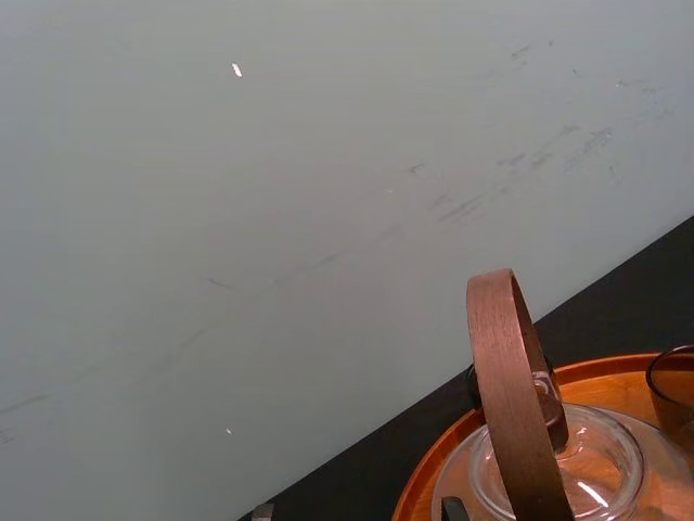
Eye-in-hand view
Is the gap between the camera and the spot at pixel (43,384) smaller than 20 centimetres?
no
How far away does the spot at pixel (411,252) sit from the point where this was shot? Reply in plain English.
The range from the camera to the spot at pixel (411,252) is 44.3 centimetres.
Can you tell how far the spot at pixel (183,305) is from the camera? Reply in plain English.
The distance between the lens and the spot at pixel (183,305) is 38.2 centimetres.
What's the z-distance of the spot at pixel (341,177) from the camera? Reply in plain English.
The estimated depth of the spot at pixel (341,177) from the camera is 39.9 centimetres.
Tell which is farther away: the spot at pixel (336,206) or the spot at pixel (206,28). Reply in plain English.
Comparing the spot at pixel (336,206) with the spot at pixel (206,28), the object at greater depth is the spot at pixel (336,206).
Please report the distance between the lens and the spot at pixel (511,231). Reply in plain English.
Along the camera's viewing axis, the spot at pixel (511,231) is 48.2 centimetres out.
